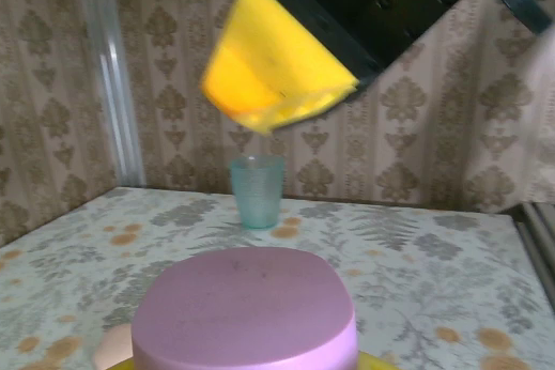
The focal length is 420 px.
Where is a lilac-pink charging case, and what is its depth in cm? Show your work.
Pixel: (244, 333)
Endpoints: (135, 364), (355, 364)
Span in pixels = 355 - 135 = 220 px
Actual span ≈ 3.4 cm
Depth = focal length · actual span / span in pixels = 420 · 3.4 / 220 = 6.5 cm
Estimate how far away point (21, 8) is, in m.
0.639
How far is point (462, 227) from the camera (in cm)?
58.3
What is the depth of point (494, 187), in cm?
65.4
